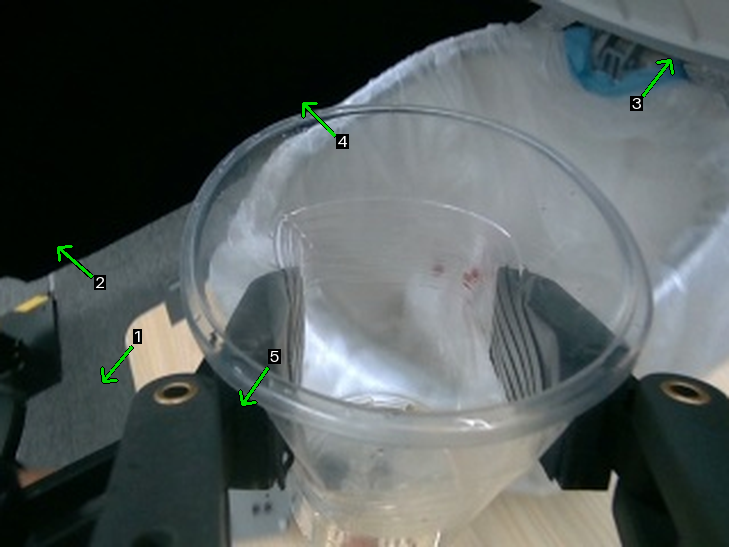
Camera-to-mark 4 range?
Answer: By my estimate, mark 4 is 1.126 m from the camera.
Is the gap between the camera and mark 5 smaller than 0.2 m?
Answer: Yes.
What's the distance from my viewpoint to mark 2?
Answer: From the viewpoint of this photo, mark 2 is 1.222 m away.
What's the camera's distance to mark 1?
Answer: Relative to the camera, mark 1 sits at a depth of 1.283 m.
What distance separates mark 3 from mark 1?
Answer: The distance of mark 3 from mark 1 is about 1.395 m.
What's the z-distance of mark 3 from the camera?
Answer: The estimated depth of mark 3 from the camera is 0.225 m.
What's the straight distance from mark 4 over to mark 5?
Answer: Between mark 4 and mark 5, the distance is 1.134 m.
